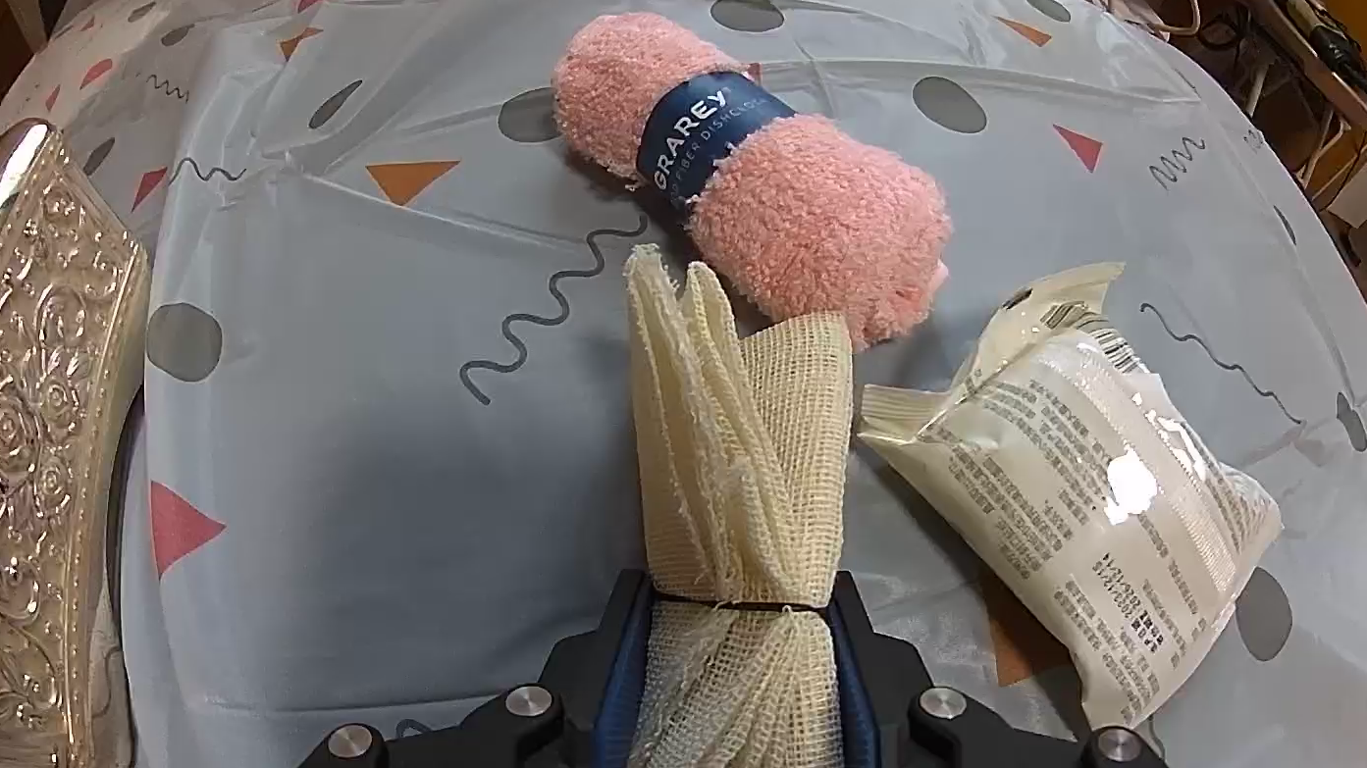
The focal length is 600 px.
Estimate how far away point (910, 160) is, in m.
0.183
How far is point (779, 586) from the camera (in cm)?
10.0
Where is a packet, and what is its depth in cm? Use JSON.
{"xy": [1054, 451], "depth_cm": 11.2}
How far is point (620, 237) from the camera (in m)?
0.161
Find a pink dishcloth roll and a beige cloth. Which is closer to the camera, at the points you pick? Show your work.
Pink dishcloth roll: at (809, 217), depth ~ 12.7 cm
Beige cloth: at (744, 425), depth ~ 10.6 cm
Compare the depths: 10.6 < 12.7
Closer: beige cloth
